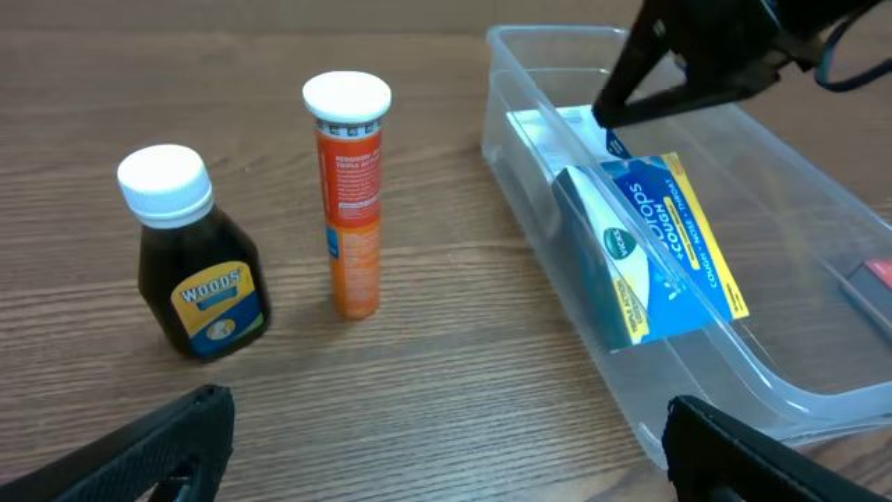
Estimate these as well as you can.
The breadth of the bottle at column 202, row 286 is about 46 millimetres.
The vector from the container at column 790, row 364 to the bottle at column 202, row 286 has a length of 333 millimetres.
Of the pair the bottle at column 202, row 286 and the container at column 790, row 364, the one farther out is the container.
